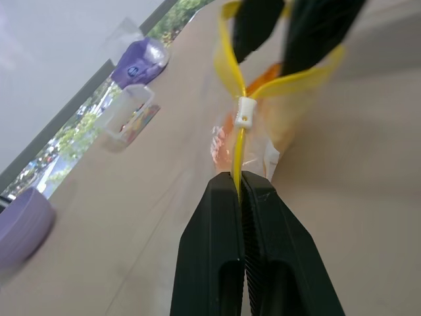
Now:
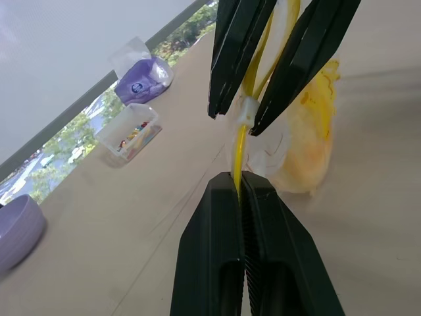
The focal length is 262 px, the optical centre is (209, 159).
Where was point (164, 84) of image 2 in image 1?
[160, 65]
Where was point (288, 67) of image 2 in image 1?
moved
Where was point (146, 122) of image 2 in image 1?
[143, 104]
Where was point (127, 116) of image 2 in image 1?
[125, 100]
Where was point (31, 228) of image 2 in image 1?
[40, 218]
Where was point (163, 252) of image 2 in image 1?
[164, 227]
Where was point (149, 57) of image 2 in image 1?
[142, 38]
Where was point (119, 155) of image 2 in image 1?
[118, 138]
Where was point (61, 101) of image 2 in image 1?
[62, 95]
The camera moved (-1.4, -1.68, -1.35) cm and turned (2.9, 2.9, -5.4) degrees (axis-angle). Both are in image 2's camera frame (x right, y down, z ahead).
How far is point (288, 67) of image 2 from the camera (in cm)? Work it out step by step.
In image 1: it moved, so can't triangulate
Depth by eye ≈ 8.1 cm
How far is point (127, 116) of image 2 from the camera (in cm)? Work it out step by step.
In image 1: (125, 100)
Lens distortion: small
Without the rotation = (125, 100) rotated by (-2.9, -2.9, 5.4) degrees = (117, 105)
Shift in y = 105 - 116 = -11 px
Pixels from centre = 105 - 159 = -54 px
Depth = (focal length · move down - pixels from centre · move ahead) / shift = (262 · (-1.68) - (-54) · (-1.35)) / (-11) = (-440.16 - 72.9) / (-11) = -513.06 / (-11) = 46.6 cm
